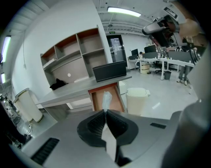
The camera is separated from the wooden drawer at (97,102) by 351 millimetres.
Out of point (137,73) and point (80,58), closest to the camera is point (80,58).
The range from the camera to point (65,58) is 480 millimetres.
Measured in 3D, the distance from point (80,58) to the wooden drawer at (97,102) is 601 millimetres.
The range from the camera to point (143,103) is 524 millimetres.
Given point (150,72) and point (109,39), the farther one from the lens is point (109,39).
From the look of it, point (96,77) is 305 millimetres from the camera.
